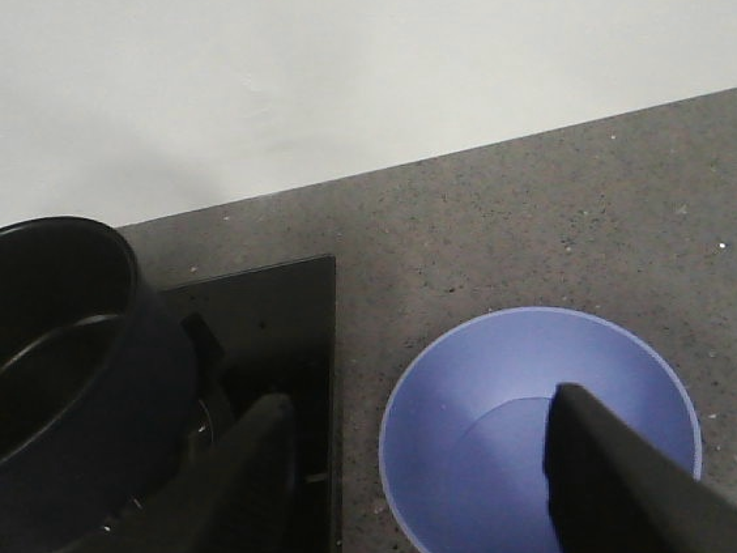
Homework: in the wrist camera image, how far above or below the gripper axis is the blue bowl at x=463, y=434 (centimetres)? Roughly is fine. down: 15 centimeters
From the tips of the fingers, how far forward along the approach axis is the blue bowl at x=463, y=434 (centimetres)? Roughly is fine. approximately 21 centimeters
Gripper needs to go left or right to reach the blue bowl at x=463, y=434? right
